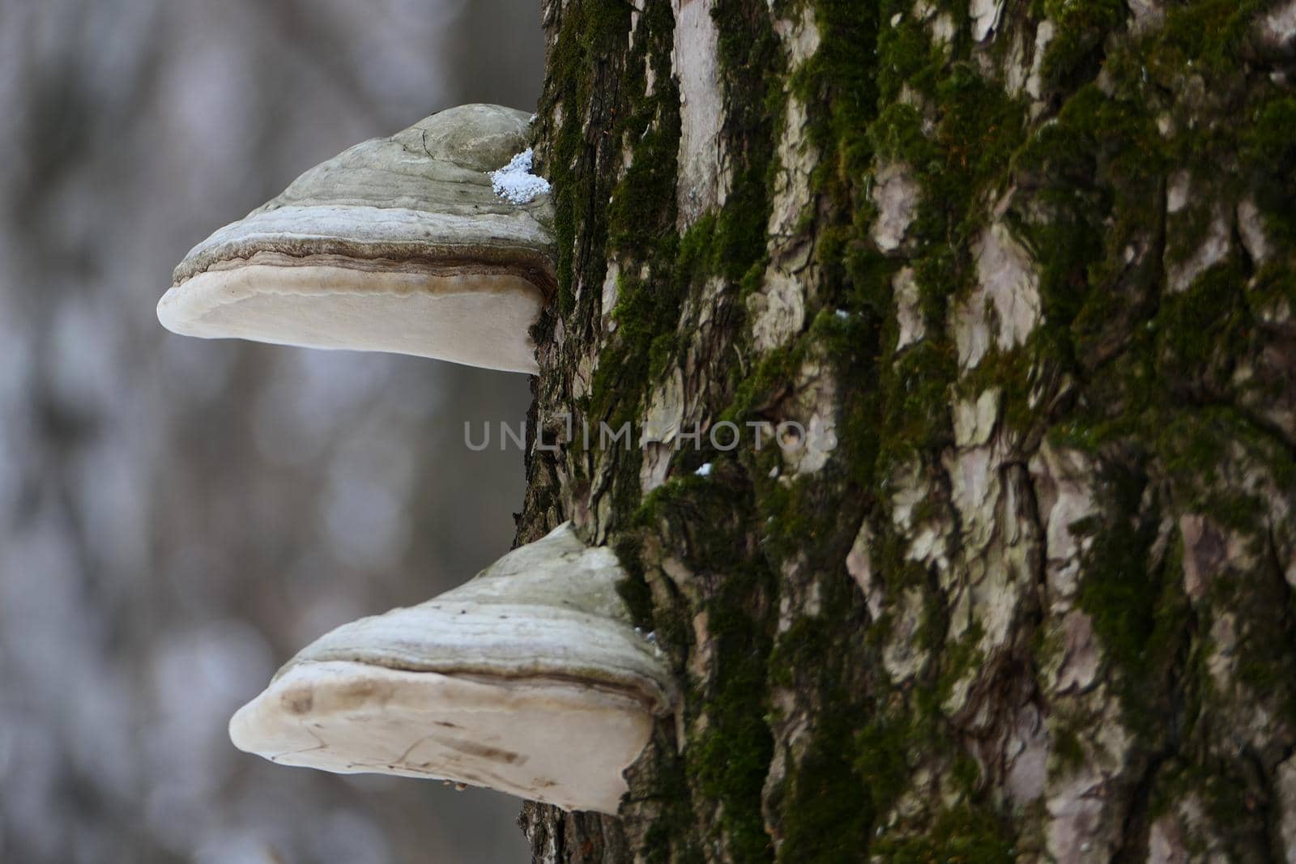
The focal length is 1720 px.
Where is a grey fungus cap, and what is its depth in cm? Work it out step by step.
Pixel: (479, 687)
Endpoints: (230, 721), (661, 660)
Apparent span = √((661 − 230)² + (721 − 660)²) = 435 px
True span ≈ 13.0 cm
Depth = focal length × true span / apparent span = 1720 × 13.0 / 435 = 51.4 cm
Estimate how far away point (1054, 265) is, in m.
0.477
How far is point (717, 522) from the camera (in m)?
0.544
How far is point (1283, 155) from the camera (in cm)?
45.5
